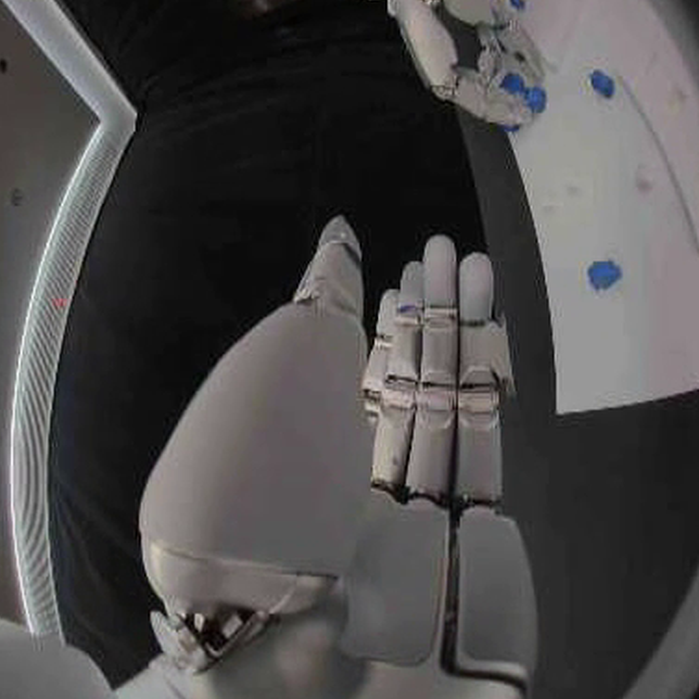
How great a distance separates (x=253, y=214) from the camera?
72.0 cm

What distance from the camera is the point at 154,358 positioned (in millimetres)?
665

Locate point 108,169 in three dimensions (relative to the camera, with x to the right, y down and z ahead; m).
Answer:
(-1.426, -0.875, 0.913)

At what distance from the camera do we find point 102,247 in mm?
841

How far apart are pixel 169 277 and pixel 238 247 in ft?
0.95

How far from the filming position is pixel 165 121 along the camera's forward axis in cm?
98.2

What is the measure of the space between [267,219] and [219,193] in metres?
0.26

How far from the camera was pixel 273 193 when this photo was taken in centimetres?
72.1

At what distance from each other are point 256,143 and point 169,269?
501 mm

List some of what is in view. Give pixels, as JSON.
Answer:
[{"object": "board", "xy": [646, 167]}]

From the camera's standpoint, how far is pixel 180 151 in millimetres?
879

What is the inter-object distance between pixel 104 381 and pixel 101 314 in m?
0.27

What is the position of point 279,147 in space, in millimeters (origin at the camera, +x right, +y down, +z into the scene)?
(-235, -573, 759)

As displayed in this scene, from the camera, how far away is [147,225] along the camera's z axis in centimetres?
80.5

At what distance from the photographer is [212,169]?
0.81m
